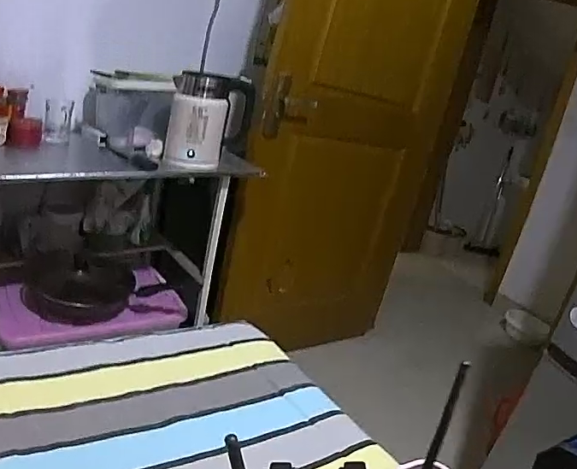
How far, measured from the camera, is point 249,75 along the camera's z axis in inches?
72.00

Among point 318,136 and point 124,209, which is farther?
point 318,136

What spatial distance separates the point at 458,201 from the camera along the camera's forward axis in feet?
12.113

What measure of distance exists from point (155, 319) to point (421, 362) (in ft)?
4.099

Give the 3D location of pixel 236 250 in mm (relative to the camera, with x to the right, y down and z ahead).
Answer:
(-160, 48, 1616)

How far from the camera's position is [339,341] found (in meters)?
2.155

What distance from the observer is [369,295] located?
2178mm

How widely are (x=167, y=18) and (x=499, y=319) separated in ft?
7.741

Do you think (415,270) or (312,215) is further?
(415,270)

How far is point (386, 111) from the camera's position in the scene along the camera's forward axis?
5.846 feet

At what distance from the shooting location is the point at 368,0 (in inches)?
60.17

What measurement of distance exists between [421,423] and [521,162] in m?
2.680

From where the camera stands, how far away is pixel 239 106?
1.319 metres

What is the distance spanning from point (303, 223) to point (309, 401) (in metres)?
1.230

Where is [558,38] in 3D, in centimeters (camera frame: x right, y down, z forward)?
(169.2, -136.7, 293.9)

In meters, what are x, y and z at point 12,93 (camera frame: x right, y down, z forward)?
(-0.780, -0.436, 1.322)

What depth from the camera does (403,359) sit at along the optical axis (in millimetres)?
2143

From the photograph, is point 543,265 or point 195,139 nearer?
point 195,139

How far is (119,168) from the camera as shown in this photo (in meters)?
1.212

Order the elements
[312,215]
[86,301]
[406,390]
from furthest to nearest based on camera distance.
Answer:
[406,390] > [312,215] > [86,301]

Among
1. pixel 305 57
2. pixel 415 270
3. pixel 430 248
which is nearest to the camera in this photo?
pixel 305 57

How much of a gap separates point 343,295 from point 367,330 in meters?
0.296

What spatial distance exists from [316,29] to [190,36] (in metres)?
0.431
